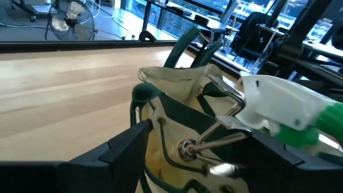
To be in line with the spray bottle near <283, 109>, the fingertips should slide 64 mm right.
The fingertips would come level with the spray bottle near <283, 109> after a forward move of 10 mm.
